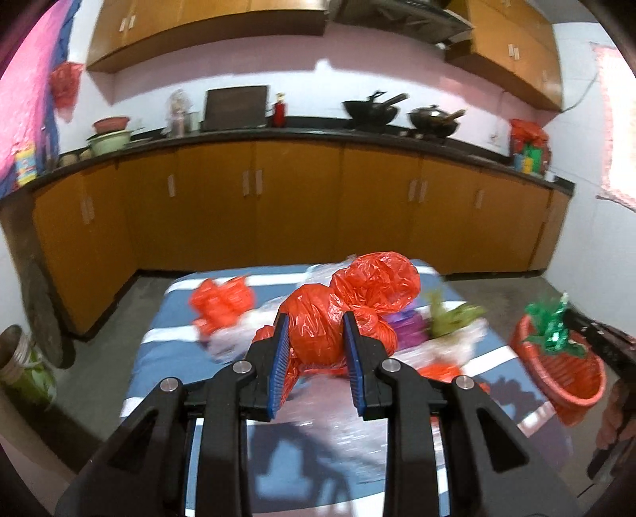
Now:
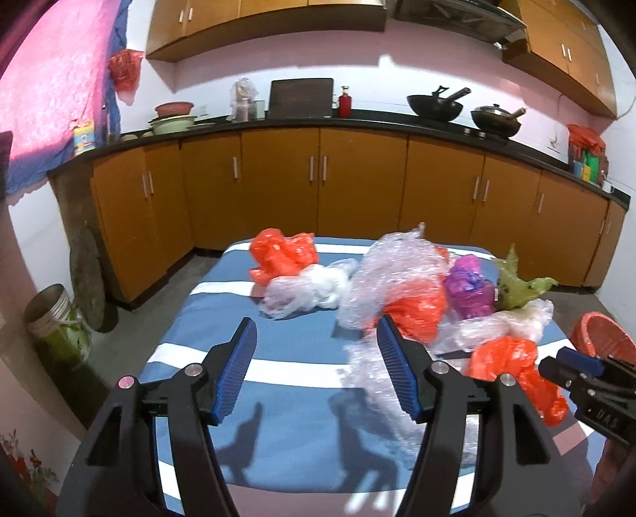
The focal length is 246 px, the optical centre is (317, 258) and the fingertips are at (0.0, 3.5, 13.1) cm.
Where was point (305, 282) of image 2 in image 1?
[245, 330]
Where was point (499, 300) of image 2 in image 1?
[429, 328]
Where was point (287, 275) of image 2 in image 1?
[226, 326]
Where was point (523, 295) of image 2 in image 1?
[450, 327]
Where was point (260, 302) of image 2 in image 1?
[208, 349]
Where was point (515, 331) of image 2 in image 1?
[442, 359]
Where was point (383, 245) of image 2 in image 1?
[314, 282]
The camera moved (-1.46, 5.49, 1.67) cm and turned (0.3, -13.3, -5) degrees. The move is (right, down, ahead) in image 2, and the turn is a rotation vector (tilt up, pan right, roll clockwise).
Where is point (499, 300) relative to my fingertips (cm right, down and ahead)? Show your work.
Same point in image 1: (429, 328)
Lens distortion: noticeable, but triangulation still works here
Without the rotation = (429, 328) rotated by (-0.3, 13.3, 5) degrees = (500, 354)
Disparity in y = 354 - 300 = 54 px
Pixels from centre = 354 - 258 = 96 px
Depth = (focal length * move down - pixels from centre * move ahead) / disparity = (246 * 5.49 - 96 * 1.67) / 54 = (1350.54 - 160.32) / 54 = 1190.22 / 54 = 22.0 cm
Right of the camera ~ 20.6 cm
Down from the camera ~ 4.7 cm
Offset = (right, down, depth) - fingertips = (20.6, 4.7, 22.0) - (0.0, 3.5, 13.1) = (20.6, 1.2, 8.9) cm
Would the fingertips close on that exact spot? no
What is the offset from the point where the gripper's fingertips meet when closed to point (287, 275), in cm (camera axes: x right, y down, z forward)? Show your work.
Same point in image 1: (226, 326)
Lens distortion: too large to triangulate
Depth by eye ~ 26.4 cm
Right of the camera = (x - centre x) * depth / focal length = (287 - 317) * 26.4 / 246 = -3.2 cm
Down from the camera = (y - centre y) * depth / focal length = (275 - 258) * 26.4 / 246 = 1.8 cm
Offset = (right, down, depth) - fingertips = (-3.2, 1.8, 26.4) - (0.0, 3.5, 13.1) = (-3.2, -1.7, 13.3) cm
Would the fingertips close on that exact spot? no
